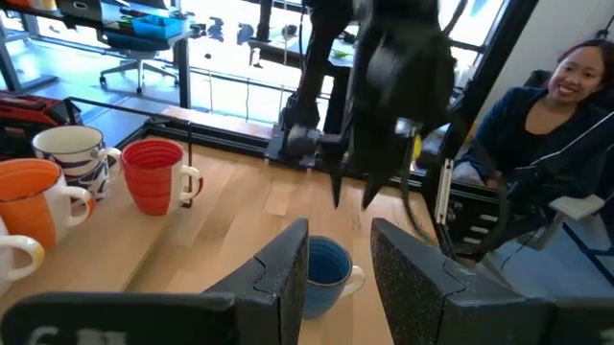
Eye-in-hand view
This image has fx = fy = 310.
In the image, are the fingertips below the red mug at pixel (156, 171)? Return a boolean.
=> True
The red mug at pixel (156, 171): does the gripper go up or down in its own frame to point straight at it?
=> Down
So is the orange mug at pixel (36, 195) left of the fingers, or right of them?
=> Left
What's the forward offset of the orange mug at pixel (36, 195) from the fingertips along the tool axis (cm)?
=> Approx. 23.5cm
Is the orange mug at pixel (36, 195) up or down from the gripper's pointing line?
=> Down
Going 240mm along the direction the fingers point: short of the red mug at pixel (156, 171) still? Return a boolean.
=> True
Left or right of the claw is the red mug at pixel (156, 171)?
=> Left
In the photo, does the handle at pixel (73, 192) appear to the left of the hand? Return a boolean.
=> True
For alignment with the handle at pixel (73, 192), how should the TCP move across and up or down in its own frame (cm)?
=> Left 31.8cm, down 10.1cm
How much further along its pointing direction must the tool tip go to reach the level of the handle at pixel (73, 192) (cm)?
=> Approx. 26.9cm
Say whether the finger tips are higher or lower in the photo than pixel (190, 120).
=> Lower
